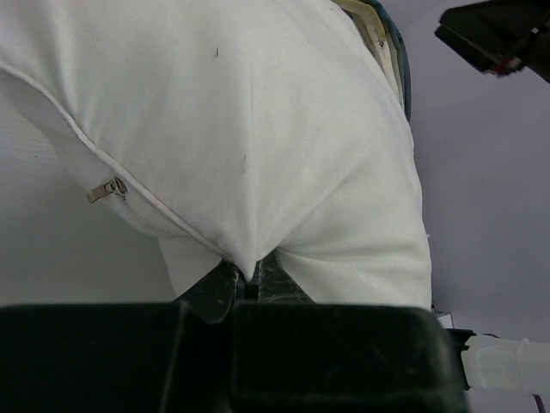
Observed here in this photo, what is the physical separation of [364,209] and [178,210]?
83 millimetres

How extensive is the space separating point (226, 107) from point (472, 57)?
16.04 inches

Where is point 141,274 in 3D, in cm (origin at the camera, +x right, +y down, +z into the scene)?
(-13.5, 6.9, 35.7)

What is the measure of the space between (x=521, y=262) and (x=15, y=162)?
84.9 cm

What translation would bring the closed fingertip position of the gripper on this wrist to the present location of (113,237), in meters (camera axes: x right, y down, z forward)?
(-0.155, 0.012, 0.197)

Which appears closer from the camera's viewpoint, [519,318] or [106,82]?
[106,82]

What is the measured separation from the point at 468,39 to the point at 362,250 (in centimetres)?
32.7

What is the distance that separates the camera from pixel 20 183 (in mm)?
304

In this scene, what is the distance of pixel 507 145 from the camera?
70.8cm

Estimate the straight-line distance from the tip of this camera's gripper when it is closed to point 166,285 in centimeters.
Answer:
25.6

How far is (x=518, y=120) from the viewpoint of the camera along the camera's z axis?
2.281 ft

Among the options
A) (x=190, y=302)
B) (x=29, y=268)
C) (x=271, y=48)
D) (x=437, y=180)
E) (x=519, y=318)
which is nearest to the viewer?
(x=190, y=302)

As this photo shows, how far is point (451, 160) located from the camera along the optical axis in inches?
31.12

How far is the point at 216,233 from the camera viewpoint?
0.116 m

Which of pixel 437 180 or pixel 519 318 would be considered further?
pixel 437 180

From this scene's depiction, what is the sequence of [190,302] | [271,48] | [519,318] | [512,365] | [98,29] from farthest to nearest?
[519,318], [512,365], [271,48], [98,29], [190,302]

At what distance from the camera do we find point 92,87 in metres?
0.114

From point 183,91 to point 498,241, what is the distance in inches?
31.32

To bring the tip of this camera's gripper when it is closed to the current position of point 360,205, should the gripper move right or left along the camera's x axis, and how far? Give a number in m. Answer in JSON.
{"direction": "right", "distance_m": 0.047}

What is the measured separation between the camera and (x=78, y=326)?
0.034m

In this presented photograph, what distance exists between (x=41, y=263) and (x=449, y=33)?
1.706 ft

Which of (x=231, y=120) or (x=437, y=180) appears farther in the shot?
(x=437, y=180)

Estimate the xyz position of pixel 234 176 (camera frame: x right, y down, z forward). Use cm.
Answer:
(-1.2, -1.1, 11.8)

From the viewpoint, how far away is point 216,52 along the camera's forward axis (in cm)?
12.3

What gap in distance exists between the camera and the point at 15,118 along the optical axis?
312mm

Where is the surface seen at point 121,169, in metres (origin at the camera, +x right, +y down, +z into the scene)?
(-0.052, -0.014, 0.118)

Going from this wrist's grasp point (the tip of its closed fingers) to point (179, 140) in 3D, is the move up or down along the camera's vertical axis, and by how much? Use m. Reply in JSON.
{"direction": "up", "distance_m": 0.041}
